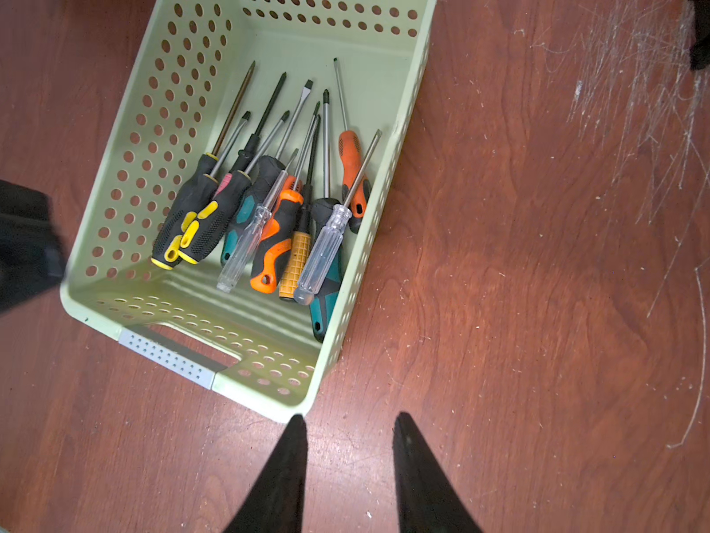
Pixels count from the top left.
Which way is the bin at x=259, y=390 from the gripper, left or right?

left

Distance from the jaw tips to the bin at x=259, y=390 along the approach axis?

about 67 millimeters

